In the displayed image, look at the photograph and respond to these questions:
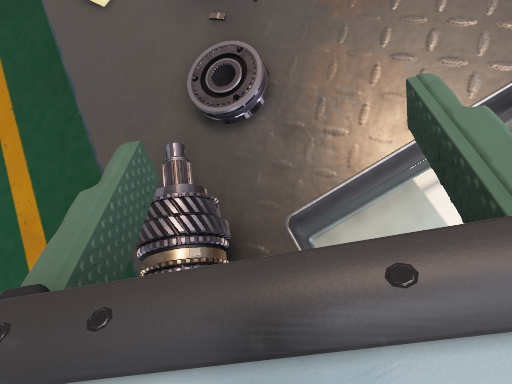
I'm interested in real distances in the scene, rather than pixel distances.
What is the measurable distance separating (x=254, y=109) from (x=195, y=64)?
77 millimetres

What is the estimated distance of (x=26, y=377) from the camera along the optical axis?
0.062m

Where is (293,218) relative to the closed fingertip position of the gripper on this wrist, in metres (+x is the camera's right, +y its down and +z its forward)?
(0.019, 0.041, 0.110)

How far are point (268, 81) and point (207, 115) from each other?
2.69 inches

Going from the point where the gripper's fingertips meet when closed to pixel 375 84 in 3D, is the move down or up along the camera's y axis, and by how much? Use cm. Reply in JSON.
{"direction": "up", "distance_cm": 7.4}

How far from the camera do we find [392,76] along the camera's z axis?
0.348 metres

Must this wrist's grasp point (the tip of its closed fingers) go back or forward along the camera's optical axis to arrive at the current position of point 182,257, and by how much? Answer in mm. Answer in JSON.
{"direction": "forward", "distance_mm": 129}

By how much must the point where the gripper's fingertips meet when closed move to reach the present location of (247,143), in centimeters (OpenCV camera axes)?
(-1.4, -2.4, 22.4)

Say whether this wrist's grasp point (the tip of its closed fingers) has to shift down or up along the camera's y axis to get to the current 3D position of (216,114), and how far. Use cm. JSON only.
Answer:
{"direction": "up", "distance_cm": 5.1}

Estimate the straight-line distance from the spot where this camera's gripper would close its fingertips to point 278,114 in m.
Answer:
0.229

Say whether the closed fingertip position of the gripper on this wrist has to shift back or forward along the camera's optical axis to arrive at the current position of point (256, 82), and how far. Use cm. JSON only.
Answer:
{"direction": "forward", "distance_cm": 21.0}

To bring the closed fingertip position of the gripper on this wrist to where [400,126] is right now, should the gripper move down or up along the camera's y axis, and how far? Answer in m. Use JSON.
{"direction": "up", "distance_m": 0.033}

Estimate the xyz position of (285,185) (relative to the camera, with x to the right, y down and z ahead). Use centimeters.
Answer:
(2.7, -0.6, 35.0)

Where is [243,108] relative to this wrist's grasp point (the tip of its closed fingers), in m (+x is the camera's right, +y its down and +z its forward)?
(-0.018, -0.057, 0.221)

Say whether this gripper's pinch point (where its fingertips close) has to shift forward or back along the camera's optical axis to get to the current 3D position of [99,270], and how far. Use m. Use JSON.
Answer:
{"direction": "back", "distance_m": 0.040}

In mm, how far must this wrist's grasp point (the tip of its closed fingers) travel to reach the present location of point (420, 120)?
54

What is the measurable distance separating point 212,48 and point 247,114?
78 mm

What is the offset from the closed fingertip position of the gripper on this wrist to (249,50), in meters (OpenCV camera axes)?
(-0.012, -0.113, 0.223)

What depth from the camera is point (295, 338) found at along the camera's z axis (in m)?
0.055

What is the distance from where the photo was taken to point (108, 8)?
1.616 ft
